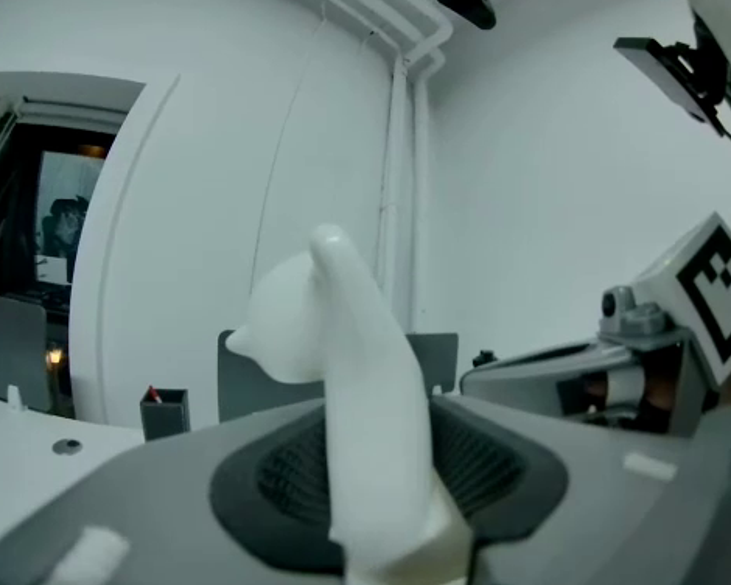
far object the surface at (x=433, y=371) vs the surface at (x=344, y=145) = surface at (x=344, y=145)
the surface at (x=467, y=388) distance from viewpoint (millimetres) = 131
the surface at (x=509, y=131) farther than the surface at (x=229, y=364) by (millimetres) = 386
